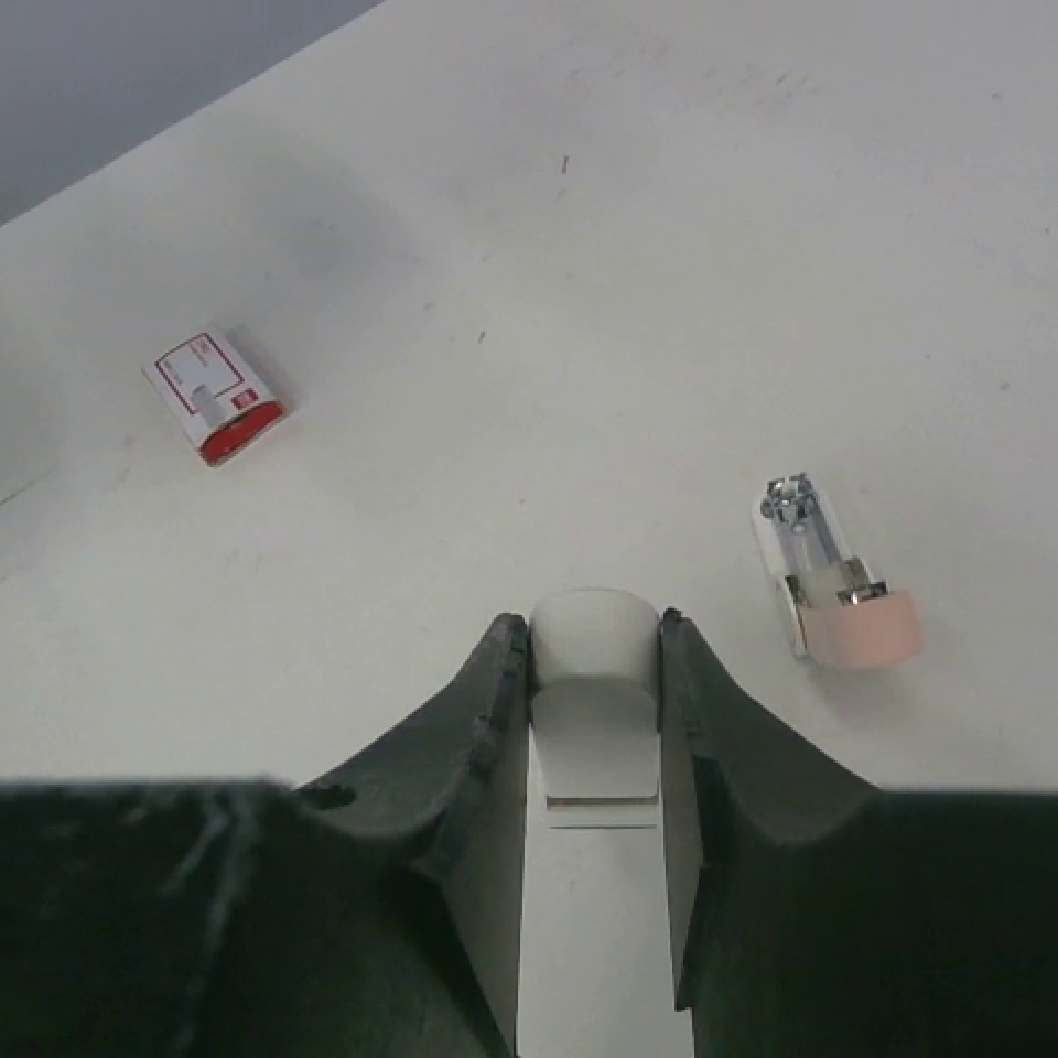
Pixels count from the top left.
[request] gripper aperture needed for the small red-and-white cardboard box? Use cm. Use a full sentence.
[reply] The small red-and-white cardboard box is approximately 3.7 centimeters in width.
